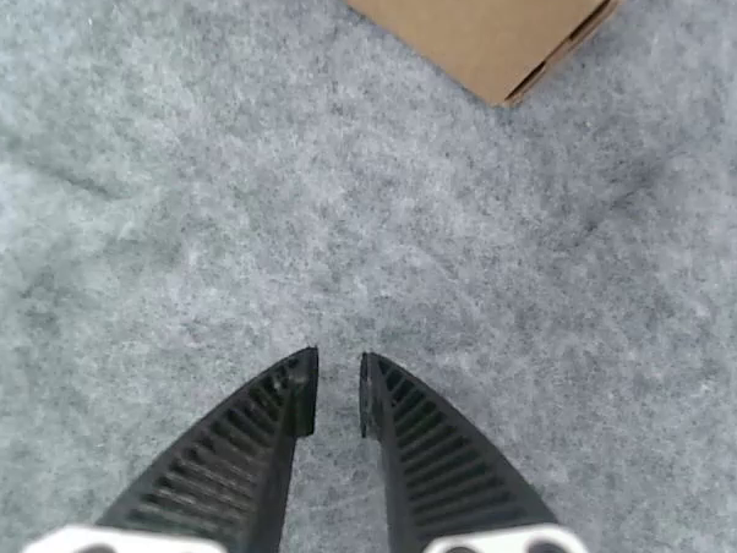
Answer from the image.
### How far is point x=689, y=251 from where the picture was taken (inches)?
Around 6.2 in.

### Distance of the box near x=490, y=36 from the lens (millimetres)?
The box near x=490, y=36 sits about 131 mm away.

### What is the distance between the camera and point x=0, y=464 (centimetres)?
It's about 12.9 cm away.

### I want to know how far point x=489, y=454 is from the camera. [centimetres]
Close to 9.8 cm.

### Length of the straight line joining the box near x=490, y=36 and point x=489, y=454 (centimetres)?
Straight line: 9.4 cm.

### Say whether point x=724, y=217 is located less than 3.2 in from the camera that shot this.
No.

